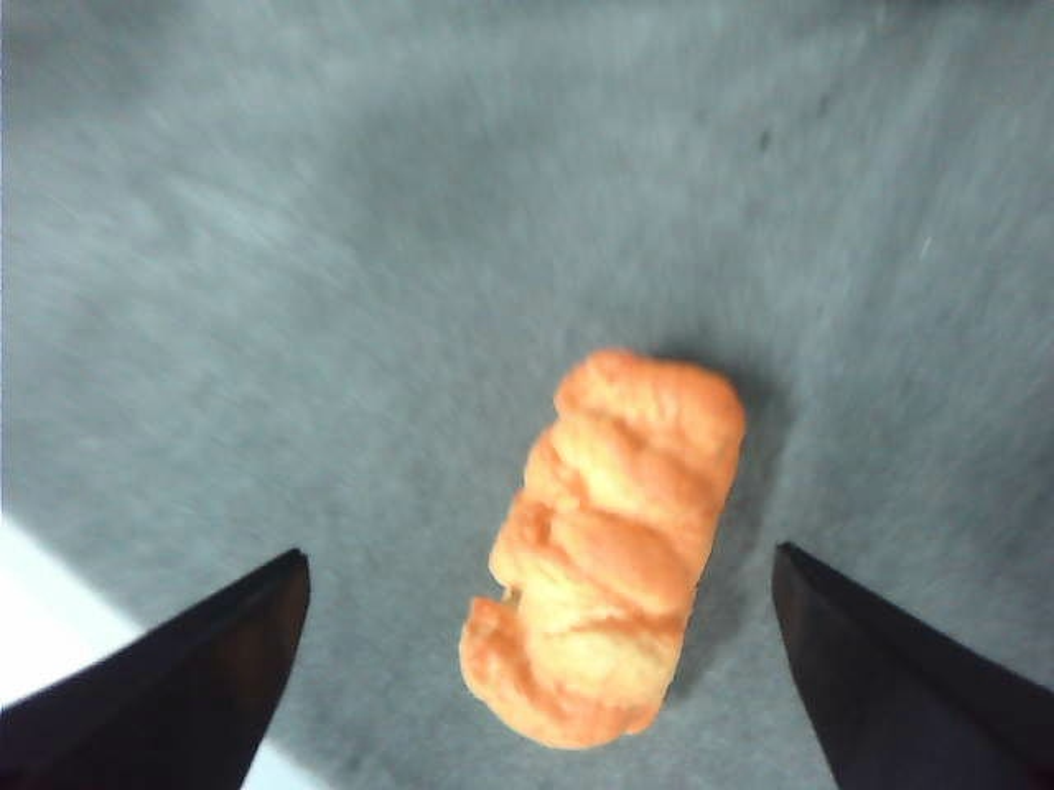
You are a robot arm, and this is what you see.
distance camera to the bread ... 0.19 meters
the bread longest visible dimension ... 0.11 meters
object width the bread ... 0.05 meters
